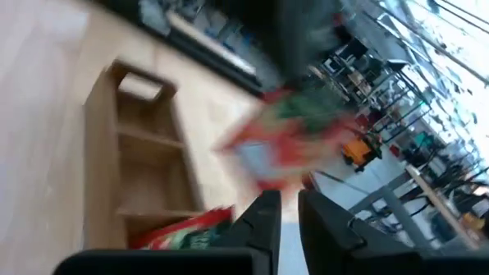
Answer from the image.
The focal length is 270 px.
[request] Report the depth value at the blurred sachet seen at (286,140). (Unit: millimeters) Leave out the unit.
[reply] 176
